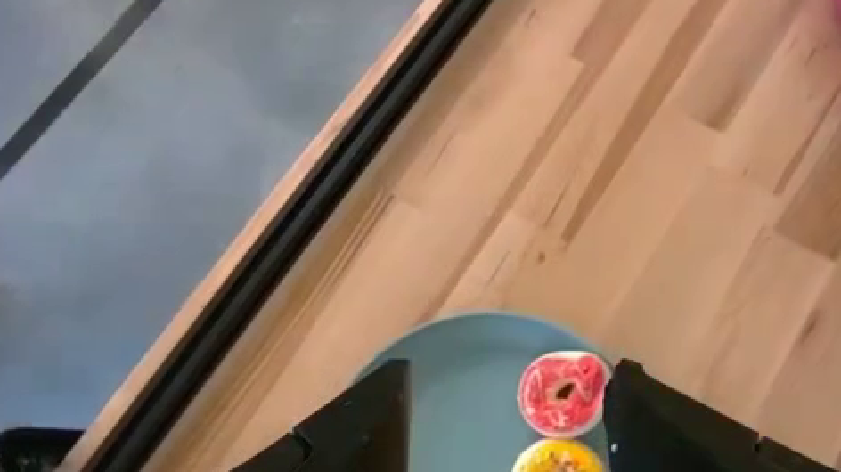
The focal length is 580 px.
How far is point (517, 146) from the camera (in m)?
0.371
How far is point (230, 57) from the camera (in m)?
1.510
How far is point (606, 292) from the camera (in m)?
0.336
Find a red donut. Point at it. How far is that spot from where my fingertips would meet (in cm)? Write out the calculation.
Where the fingertips would meet: at (517, 393), depth ≈ 11.0 cm
Red donut: at (563, 378), depth ≈ 30.2 cm
Ahead = object depth - fingertip depth = 30.2 - 11.0 = 19.2 cm
Right of the fingertips ≈ 4.2 cm
Down from the fingertips ≈ 2.6 cm
Distance = √(ahead² + right² + down²) = √(19.2² + 4.2² + 2.6²) = 19.8 cm
